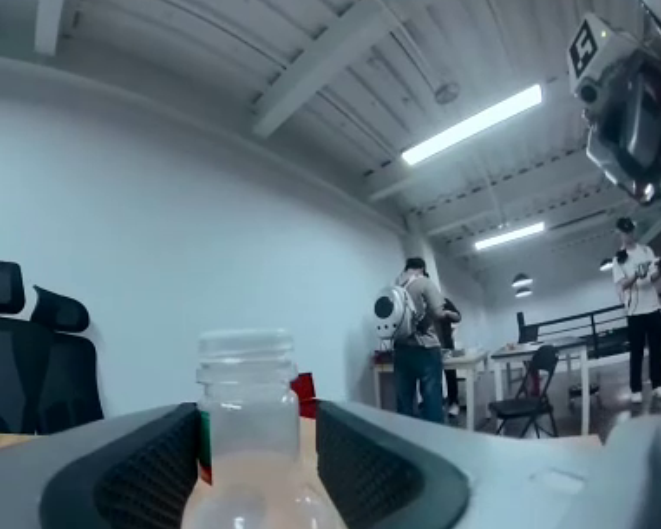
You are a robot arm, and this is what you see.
1. Give me the range from the camera to the spot at pixel column 255, row 288. In cm, please. Reply in plain English.
Close to 139 centimetres.
2. Report the depth value at the spot at pixel column 210, row 309. In cm, please. Reply in plain English.
Maybe 115 centimetres.
3. Give me the depth of the spot at pixel column 264, row 276. In cm, please. Reply in plain English.
146 centimetres, roughly.
4. What's the 3D distance the spot at pixel column 70, row 297 to the spot at pixel column 127, row 217 in cm? Reply in plain English.
Straight line: 45 centimetres.
5. What distance separates the spot at pixel column 202, row 70 from the camera in cm? Reply in plain English.
Approximately 124 centimetres.
6. Estimate the camera's range to the spot at pixel column 417, row 266. In cm, please. Reply in plain English.
That's 183 centimetres.
